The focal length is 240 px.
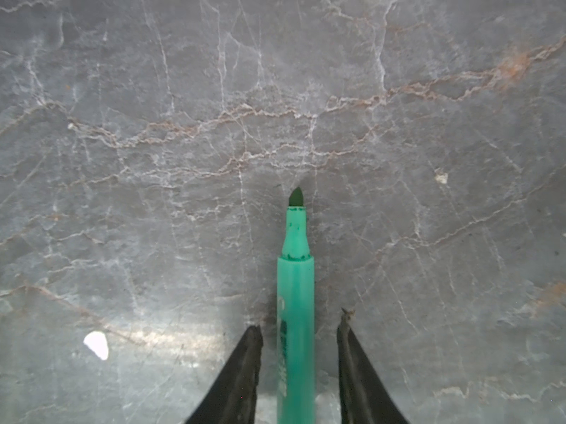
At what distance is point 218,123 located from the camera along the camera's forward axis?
104 mm

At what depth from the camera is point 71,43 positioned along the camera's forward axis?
10.3cm

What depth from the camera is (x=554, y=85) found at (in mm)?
101

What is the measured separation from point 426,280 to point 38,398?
0.560ft

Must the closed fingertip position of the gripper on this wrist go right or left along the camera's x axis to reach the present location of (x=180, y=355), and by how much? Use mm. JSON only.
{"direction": "left", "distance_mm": 47}

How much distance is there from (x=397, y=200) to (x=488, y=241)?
1.80 inches

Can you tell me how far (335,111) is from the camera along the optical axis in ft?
0.337

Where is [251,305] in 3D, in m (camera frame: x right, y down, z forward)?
(-0.013, 0.037, 0.105)

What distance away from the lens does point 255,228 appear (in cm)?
10.4

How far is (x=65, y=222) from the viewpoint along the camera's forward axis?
0.106 meters

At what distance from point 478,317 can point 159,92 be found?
16.9 centimetres

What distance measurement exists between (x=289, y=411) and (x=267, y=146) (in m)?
0.099

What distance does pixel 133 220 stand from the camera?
0.105 meters

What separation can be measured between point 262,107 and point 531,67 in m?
0.124

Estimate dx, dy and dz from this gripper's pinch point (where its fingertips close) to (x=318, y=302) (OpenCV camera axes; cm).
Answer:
(1.1, -1.1, 0.9)

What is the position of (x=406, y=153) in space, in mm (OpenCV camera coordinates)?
(55, -24, 103)

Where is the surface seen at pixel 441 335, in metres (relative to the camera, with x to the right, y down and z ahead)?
(0.072, 0.052, 0.106)

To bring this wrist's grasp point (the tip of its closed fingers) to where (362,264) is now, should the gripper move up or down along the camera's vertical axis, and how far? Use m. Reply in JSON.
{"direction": "up", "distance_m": 0.026}

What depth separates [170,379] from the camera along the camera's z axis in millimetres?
106

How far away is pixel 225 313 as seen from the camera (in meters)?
0.105

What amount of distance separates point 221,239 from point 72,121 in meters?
0.077

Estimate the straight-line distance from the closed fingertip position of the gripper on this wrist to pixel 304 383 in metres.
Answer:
0.015
